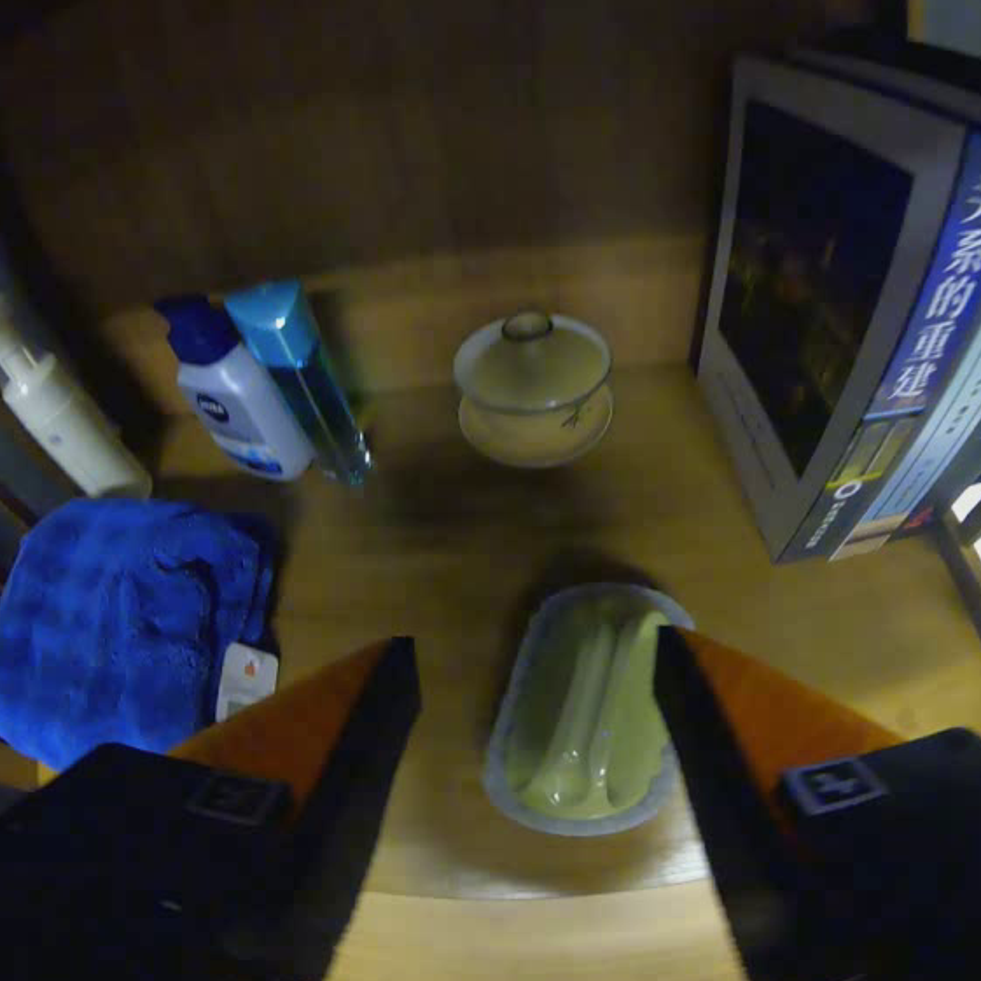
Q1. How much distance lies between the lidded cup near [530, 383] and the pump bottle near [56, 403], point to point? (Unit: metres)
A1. 0.283

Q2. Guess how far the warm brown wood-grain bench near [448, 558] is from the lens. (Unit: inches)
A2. 11.6

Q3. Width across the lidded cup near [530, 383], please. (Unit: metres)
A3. 0.080

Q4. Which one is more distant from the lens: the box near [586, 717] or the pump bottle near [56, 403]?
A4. pump bottle

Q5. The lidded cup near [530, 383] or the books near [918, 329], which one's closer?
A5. books

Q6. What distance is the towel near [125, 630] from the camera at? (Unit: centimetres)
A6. 18.8

